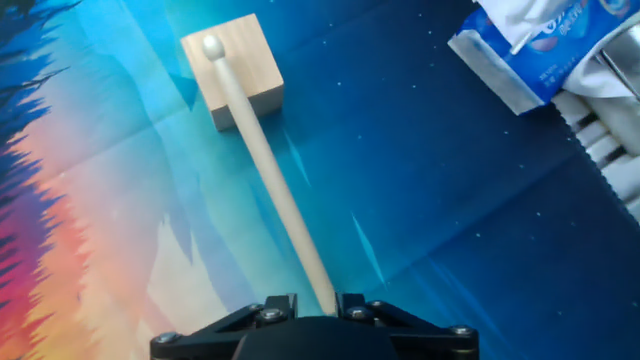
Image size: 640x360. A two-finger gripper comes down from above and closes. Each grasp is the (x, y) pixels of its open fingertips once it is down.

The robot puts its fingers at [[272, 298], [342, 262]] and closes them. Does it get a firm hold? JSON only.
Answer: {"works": false, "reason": "off_balance"}

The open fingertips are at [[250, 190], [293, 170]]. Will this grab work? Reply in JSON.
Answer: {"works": true}

